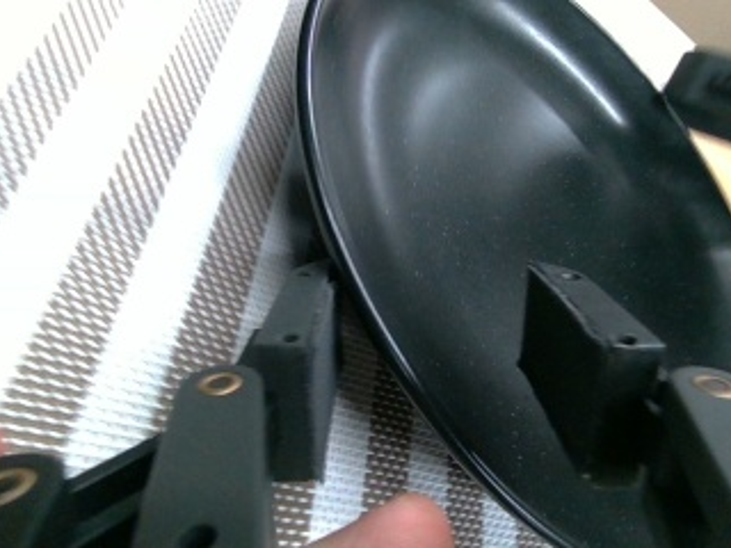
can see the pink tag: no
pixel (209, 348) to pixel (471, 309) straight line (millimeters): 66
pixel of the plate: (478, 138)
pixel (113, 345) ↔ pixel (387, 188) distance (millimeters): 72
